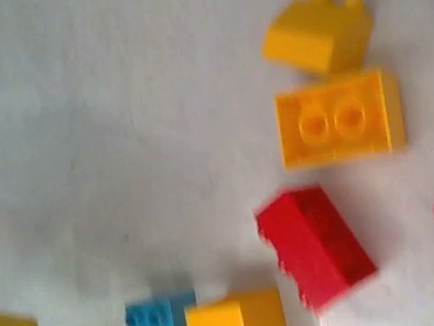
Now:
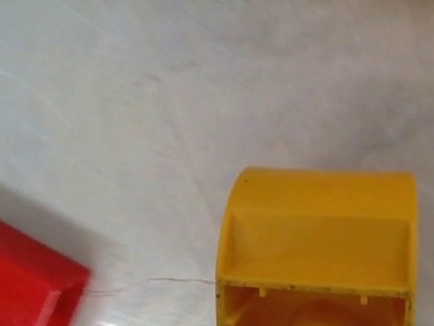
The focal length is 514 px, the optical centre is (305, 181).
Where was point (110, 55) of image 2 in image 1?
out of view
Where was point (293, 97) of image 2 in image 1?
out of view
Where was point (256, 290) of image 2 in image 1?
out of view
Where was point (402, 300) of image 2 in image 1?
out of view
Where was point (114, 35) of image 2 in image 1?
out of view
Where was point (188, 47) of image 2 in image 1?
out of view
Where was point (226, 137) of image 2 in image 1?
out of view
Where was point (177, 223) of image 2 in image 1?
out of view
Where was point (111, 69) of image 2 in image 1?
out of view
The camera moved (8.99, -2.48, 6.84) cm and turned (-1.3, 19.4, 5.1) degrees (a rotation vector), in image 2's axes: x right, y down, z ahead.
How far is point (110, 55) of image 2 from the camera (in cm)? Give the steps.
Match in image 1: out of view, so can't triangulate
Estimated depth ≈ 13.2 cm
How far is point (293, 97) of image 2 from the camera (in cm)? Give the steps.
Match in image 1: out of view, so can't triangulate
Estimated depth ≈ 12.6 cm
